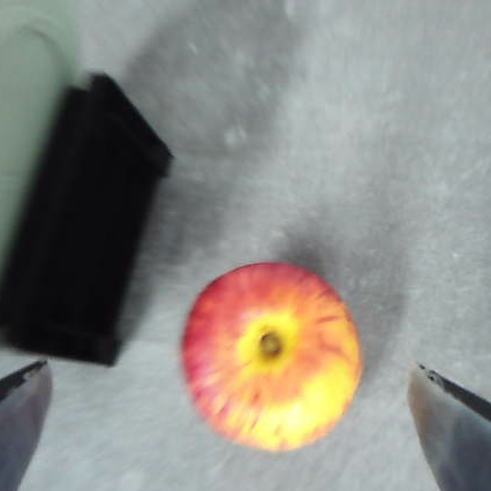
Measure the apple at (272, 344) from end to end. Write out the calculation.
Real span ≈ 6.8 cm
Opposite edges: (272, 263), (272, 450)
Span in pixels = 450 - 263 = 187 px
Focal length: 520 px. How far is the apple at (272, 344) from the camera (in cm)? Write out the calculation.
Depth = focal length × real span / span in pixels = 520 × 6.8 / 187 = 18.9 cm
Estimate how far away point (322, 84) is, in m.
0.278
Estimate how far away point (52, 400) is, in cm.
27.0
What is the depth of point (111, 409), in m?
0.261
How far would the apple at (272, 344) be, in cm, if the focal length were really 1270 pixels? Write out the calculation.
Depth = focal length × real span / span in pixels = 1270 × 6.8 / 187 = 46.2 cm
